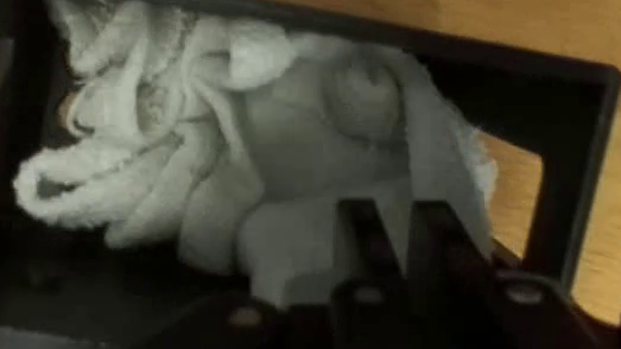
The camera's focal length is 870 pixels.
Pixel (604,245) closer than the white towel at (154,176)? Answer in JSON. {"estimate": false}
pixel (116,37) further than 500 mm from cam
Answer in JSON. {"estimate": false}
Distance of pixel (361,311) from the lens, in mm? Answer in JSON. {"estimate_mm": 125}
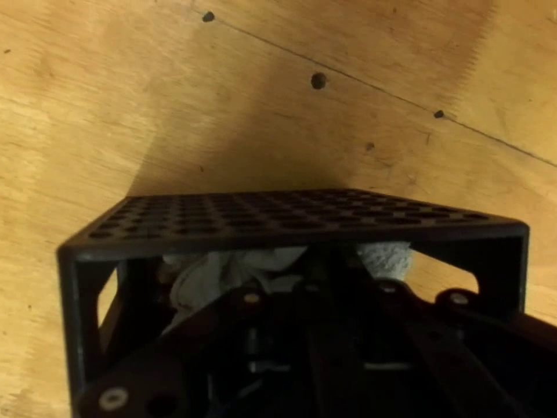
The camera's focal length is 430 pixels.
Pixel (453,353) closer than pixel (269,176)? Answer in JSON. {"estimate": true}
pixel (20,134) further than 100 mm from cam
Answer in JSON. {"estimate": true}
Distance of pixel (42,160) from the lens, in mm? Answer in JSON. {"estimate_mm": 220}
